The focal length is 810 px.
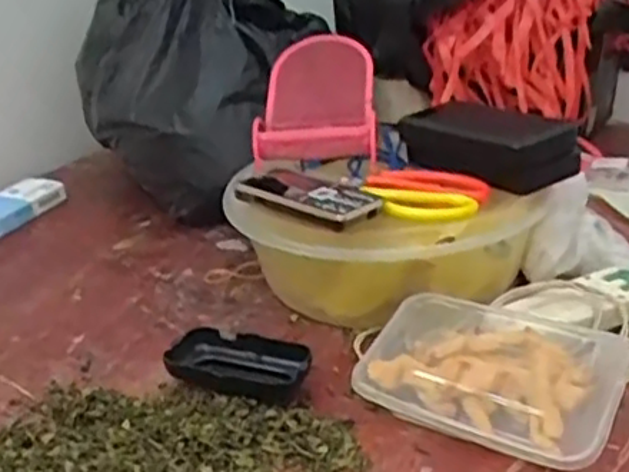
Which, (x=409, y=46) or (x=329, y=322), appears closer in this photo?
(x=329, y=322)

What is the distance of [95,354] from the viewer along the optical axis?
0.66m

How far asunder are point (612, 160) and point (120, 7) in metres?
0.57

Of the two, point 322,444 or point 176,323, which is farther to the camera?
point 176,323

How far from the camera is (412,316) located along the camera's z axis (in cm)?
62.5

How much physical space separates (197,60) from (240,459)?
1.532 feet

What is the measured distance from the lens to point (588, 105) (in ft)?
3.26

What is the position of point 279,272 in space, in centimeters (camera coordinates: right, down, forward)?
(-3.1, 3.3, 72.5)

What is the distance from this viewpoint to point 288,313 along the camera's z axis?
0.70 m

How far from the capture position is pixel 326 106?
2.760 ft

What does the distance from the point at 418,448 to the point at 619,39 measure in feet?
2.21

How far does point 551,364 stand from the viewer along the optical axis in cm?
55.8

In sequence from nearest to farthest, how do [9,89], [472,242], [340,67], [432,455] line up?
1. [432,455]
2. [472,242]
3. [340,67]
4. [9,89]

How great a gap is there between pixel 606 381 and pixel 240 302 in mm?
315

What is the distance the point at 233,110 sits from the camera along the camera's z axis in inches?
33.91

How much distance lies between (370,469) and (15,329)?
13.89 inches

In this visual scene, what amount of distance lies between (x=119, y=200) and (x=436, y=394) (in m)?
0.56

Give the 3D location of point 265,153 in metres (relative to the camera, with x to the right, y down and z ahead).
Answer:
(-0.046, -0.077, 0.758)

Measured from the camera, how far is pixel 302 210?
633 millimetres

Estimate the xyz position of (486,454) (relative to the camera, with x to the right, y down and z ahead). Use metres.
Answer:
(0.111, 0.141, 0.525)

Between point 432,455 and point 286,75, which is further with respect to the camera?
point 286,75

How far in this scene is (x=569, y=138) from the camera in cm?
61.9

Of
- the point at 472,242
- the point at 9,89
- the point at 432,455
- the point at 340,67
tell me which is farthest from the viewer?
the point at 9,89
